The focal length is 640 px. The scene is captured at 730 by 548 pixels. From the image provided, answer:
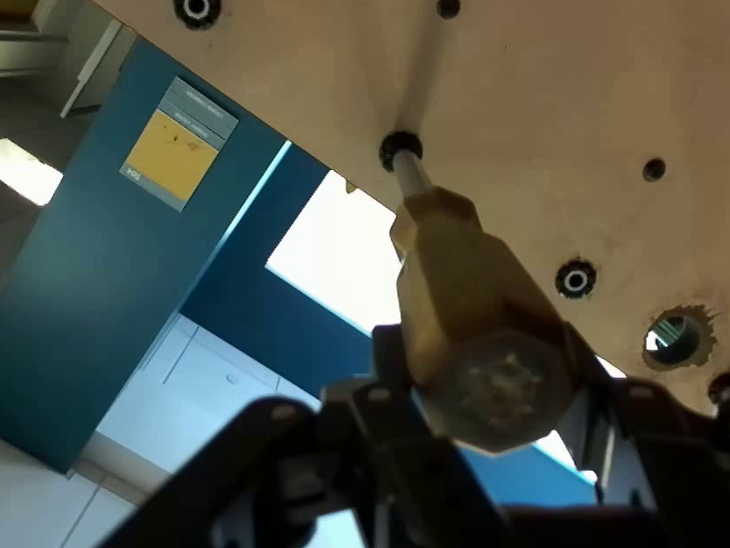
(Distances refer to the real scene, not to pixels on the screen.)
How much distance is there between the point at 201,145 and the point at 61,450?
4.745ft

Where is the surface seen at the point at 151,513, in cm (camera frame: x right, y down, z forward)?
(-3.1, 3.5, 9.2)

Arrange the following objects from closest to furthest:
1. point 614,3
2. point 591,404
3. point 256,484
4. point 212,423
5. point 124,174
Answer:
point 256,484 < point 591,404 < point 614,3 < point 124,174 < point 212,423

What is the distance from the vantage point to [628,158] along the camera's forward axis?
1.332 feet

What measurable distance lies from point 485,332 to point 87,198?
236.4 centimetres

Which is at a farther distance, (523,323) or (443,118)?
(443,118)

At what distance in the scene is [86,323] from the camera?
243.3 centimetres

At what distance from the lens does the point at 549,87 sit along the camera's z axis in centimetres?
38.9

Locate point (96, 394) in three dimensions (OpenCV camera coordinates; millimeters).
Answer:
(-1077, 486, 2547)

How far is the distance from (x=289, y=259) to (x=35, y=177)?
6.186ft

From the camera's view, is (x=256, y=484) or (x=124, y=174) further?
(x=124, y=174)

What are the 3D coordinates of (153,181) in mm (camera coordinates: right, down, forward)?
(-730, -317, 2215)

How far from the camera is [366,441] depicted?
0.366 feet

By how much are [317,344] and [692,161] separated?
342.5cm

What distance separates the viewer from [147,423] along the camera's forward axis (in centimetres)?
297.5

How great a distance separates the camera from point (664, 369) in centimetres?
46.3

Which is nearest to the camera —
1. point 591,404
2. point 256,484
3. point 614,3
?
point 256,484

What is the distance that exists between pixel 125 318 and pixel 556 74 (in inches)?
90.51

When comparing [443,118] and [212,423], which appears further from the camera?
[212,423]

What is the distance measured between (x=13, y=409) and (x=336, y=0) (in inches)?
106.21

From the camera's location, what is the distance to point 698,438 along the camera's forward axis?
4.14 inches

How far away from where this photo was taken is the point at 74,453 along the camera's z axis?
2.651 metres

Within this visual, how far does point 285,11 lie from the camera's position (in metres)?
0.369
